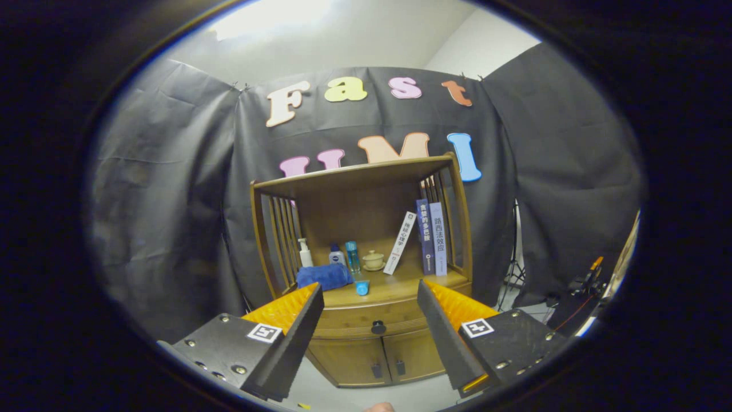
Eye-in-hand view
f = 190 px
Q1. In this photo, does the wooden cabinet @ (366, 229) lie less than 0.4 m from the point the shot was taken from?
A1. no

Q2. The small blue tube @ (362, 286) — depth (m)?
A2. 0.472 m

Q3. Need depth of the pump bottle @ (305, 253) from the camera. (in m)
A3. 0.673 m

